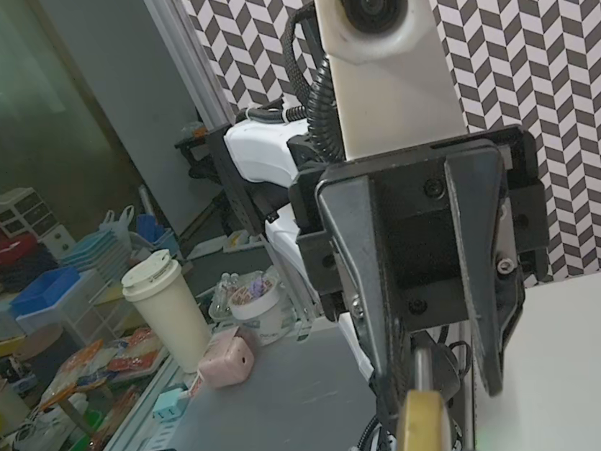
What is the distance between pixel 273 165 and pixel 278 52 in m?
0.32

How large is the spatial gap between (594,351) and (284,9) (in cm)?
58.1

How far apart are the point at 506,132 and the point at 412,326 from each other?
83 mm

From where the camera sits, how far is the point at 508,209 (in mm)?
174

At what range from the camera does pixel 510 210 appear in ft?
0.58

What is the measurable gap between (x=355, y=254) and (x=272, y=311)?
718 mm

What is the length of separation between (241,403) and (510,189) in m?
0.65

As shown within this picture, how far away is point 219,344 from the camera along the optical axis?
0.82 metres

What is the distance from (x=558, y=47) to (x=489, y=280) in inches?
22.99

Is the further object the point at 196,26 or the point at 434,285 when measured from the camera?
the point at 196,26

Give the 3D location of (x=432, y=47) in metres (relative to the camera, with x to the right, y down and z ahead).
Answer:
(0.047, -0.059, 0.162)

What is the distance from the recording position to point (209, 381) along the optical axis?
814mm

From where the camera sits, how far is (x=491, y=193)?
0.489 ft

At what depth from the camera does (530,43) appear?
587 millimetres

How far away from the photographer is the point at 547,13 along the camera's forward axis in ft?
1.85

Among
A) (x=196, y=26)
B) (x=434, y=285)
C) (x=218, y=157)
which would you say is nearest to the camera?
(x=434, y=285)

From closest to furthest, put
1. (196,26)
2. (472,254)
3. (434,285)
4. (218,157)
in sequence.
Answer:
(472,254), (434,285), (218,157), (196,26)

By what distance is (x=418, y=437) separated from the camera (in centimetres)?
8.9

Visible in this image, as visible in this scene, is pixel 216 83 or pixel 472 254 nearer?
pixel 472 254

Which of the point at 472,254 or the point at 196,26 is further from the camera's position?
the point at 196,26

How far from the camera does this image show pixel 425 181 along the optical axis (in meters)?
0.17

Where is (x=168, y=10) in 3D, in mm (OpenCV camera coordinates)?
(-168, -274, 704)

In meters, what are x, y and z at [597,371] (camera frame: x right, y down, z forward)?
(0.349, 0.163, 0.508)
